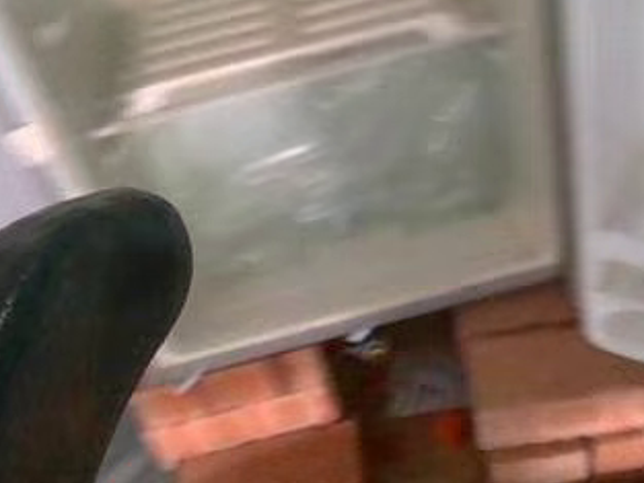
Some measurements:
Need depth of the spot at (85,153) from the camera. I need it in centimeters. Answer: Looks like 70.1 cm.
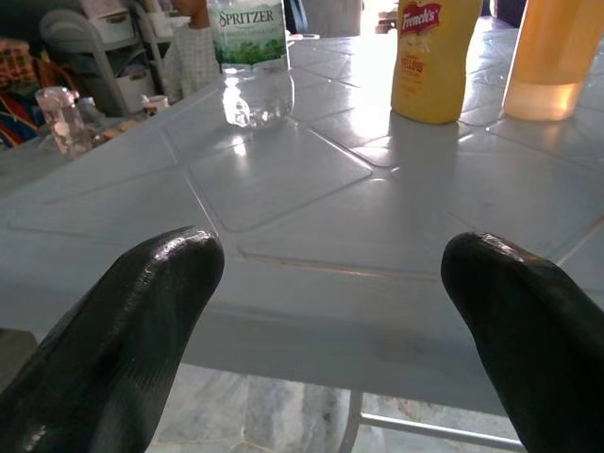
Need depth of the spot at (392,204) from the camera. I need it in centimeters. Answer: Looks like 20.9 cm.
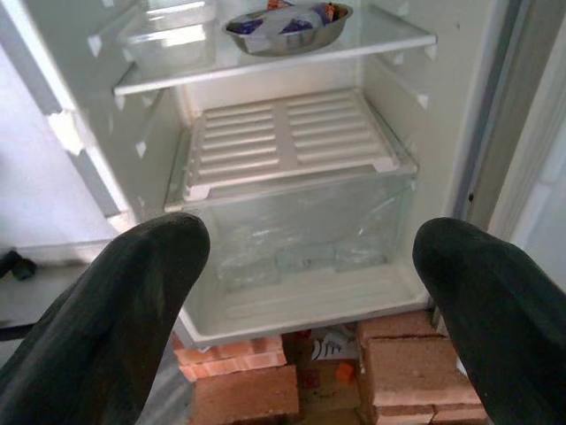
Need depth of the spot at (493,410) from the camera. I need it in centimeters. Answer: Looks like 7.4 cm.
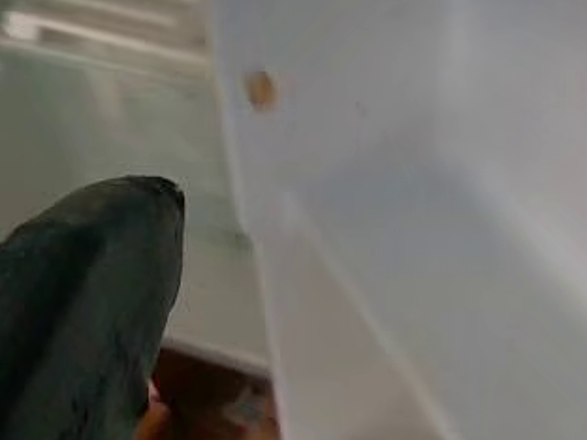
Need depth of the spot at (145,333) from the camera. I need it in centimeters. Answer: Looks like 8.9 cm.
